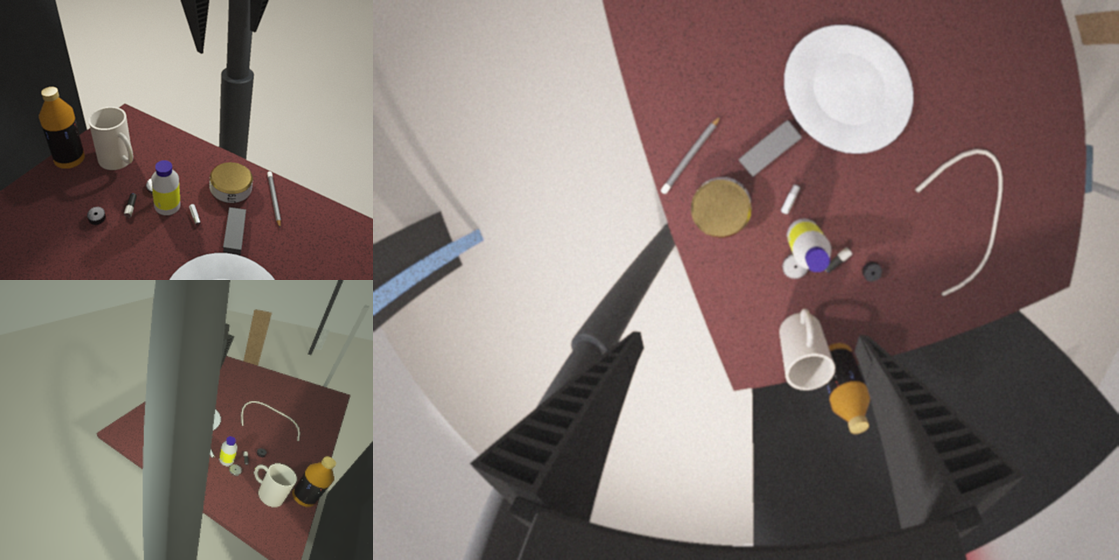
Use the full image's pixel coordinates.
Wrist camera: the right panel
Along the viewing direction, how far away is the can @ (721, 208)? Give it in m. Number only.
0.41
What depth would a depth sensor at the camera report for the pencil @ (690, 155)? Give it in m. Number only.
0.41
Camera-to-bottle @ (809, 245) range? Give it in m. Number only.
0.38
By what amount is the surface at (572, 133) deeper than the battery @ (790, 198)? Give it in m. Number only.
0.62
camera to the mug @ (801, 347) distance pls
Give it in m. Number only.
0.45
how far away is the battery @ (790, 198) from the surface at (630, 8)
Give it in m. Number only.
0.39
